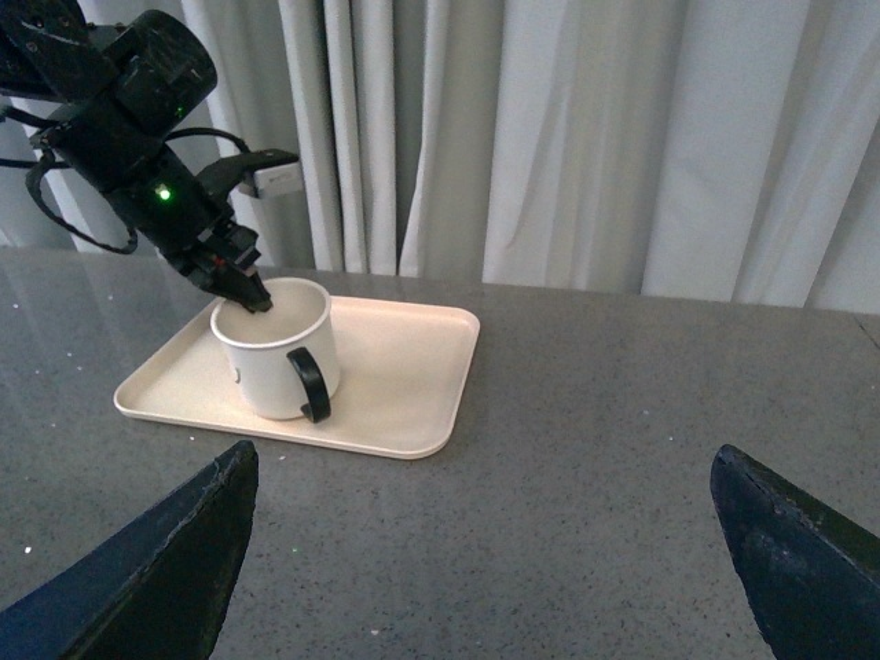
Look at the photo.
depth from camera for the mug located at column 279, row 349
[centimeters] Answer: It's about 41.4 cm away.
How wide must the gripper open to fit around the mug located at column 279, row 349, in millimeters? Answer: Around 85 mm, I'd say.
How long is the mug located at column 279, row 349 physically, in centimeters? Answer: I make the mug located at column 279, row 349 about 11.9 cm.
